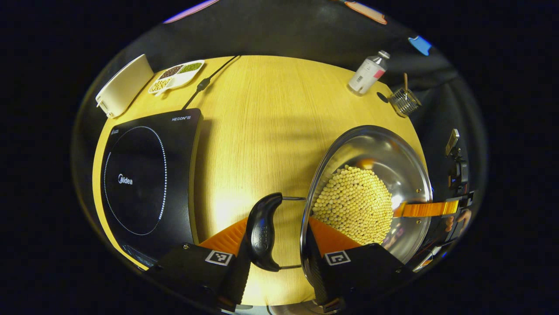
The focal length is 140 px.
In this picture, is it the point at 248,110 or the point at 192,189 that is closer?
the point at 192,189

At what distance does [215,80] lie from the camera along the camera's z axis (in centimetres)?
25.4

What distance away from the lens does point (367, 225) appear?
0.161m

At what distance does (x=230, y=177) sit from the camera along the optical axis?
0.651 ft

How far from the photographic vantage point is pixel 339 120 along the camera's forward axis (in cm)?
26.5

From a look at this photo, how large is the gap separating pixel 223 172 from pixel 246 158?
0.042 metres

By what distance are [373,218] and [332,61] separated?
1.709 feet

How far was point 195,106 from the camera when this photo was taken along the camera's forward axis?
0.741 ft

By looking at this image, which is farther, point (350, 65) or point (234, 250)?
point (350, 65)

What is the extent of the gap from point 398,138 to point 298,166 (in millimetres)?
171

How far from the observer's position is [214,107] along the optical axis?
231 mm

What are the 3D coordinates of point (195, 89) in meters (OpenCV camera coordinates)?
(-0.191, -0.184, 0.237)

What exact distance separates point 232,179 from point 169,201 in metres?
0.101

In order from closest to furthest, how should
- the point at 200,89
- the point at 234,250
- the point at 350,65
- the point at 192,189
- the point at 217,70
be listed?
the point at 234,250, the point at 192,189, the point at 200,89, the point at 217,70, the point at 350,65

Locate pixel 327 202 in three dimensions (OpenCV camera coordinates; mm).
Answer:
(62, 62, 167)

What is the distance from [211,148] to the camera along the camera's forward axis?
0.207m

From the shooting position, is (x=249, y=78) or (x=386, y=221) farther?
(x=249, y=78)

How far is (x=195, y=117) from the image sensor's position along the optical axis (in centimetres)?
16.8

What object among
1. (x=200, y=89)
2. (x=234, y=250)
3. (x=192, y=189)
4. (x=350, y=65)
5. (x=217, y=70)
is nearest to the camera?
(x=234, y=250)

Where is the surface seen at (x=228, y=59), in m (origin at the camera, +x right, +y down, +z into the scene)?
(-0.149, -0.335, 0.283)

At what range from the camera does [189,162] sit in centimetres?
14.8

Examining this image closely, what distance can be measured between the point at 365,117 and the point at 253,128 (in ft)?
0.889

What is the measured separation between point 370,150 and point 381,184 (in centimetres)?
7.9
